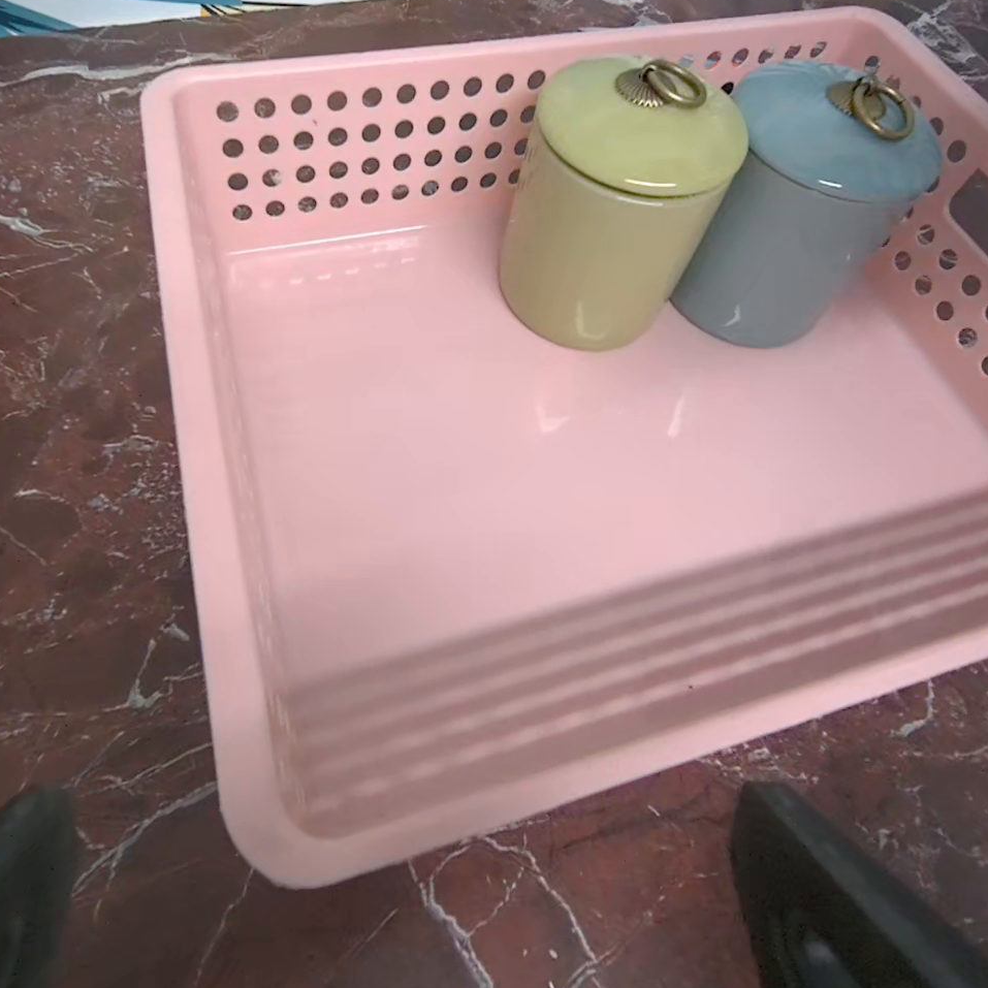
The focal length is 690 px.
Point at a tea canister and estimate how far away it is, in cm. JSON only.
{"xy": [640, 135], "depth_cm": 24.4}
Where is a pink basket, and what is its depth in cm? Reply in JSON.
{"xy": [550, 566], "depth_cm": 25.8}
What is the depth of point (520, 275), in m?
0.302
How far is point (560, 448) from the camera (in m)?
0.284
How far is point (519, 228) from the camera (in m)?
0.291
